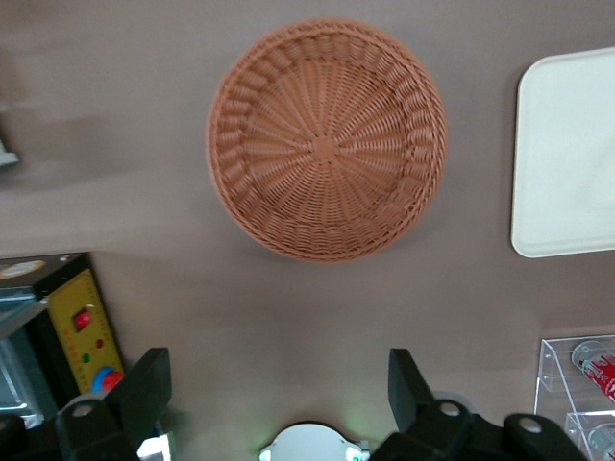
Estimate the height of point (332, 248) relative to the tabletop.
40 millimetres.

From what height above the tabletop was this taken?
521 millimetres.

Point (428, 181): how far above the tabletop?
55 millimetres.

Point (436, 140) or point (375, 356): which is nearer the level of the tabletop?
Point (375, 356).

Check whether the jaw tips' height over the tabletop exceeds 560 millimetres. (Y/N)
N.

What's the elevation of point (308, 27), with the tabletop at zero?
57 millimetres.

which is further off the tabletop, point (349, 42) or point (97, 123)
Point (349, 42).

